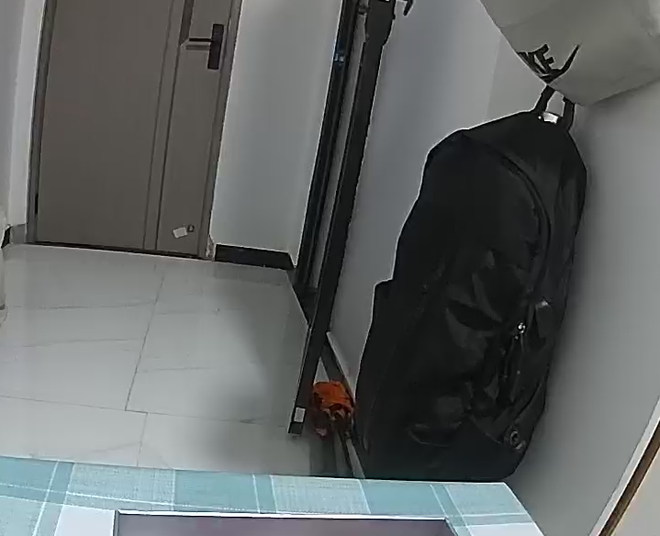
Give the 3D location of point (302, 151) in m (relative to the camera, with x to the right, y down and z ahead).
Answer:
(-0.109, -0.528, 2.529)

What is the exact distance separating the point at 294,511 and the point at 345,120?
1815 mm

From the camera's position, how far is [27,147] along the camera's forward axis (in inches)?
88.37

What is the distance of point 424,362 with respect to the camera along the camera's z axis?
603 mm

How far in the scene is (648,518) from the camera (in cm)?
49.8

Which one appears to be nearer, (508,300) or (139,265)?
(508,300)

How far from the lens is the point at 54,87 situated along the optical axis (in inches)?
88.01

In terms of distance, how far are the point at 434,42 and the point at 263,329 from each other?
1.094m

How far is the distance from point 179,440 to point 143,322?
678mm

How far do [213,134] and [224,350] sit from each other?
46.25 inches

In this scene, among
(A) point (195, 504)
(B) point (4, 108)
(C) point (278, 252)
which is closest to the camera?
(A) point (195, 504)

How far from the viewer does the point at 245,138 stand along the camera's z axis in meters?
2.466

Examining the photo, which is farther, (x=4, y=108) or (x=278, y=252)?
(x=278, y=252)

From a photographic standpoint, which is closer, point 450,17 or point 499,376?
point 499,376

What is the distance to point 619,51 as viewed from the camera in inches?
18.81

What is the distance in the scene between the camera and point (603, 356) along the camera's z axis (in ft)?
1.769

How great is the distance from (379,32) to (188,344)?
3.430ft

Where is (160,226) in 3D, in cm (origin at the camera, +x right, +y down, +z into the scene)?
(-75.5, -20.7, 249.7)

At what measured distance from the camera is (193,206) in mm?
2504

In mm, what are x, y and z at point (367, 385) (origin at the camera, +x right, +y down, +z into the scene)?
(50, 150, 725)

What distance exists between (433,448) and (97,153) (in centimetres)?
221.1

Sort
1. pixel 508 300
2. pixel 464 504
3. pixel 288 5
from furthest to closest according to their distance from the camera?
pixel 288 5 > pixel 508 300 > pixel 464 504

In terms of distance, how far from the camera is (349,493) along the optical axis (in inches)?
15.60
